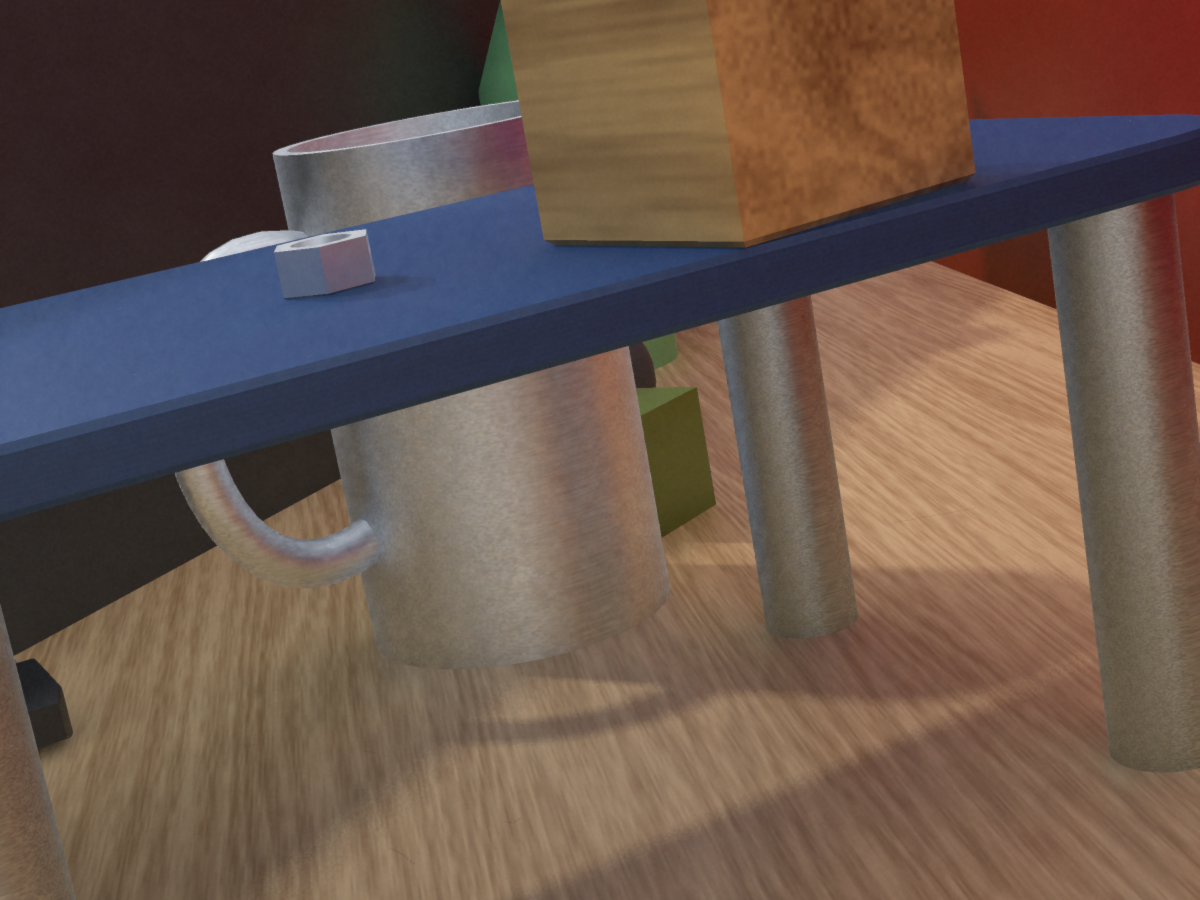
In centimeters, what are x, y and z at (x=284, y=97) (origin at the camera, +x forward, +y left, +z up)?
(57.2, 9.1, 10.1)

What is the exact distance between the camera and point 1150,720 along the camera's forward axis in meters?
0.304

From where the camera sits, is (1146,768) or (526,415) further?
(526,415)

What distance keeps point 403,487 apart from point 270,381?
179mm

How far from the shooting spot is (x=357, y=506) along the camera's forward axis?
1.354ft

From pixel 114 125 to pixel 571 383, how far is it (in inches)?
6.93

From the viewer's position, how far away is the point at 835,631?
39.0 centimetres

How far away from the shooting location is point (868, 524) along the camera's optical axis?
0.455 metres

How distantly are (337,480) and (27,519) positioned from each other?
0.414 feet

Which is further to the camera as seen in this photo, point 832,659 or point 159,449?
point 832,659

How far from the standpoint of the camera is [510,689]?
0.390 m

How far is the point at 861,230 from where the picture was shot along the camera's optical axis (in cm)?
25.7

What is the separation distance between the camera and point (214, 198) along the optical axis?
0.542 metres

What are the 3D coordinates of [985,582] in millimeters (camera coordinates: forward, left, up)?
(403, -78, -27)

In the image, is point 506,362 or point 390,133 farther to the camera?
point 390,133

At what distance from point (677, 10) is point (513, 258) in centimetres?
4.7

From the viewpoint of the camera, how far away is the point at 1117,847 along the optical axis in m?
0.285

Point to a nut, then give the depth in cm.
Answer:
[325, 264], 27.2 cm
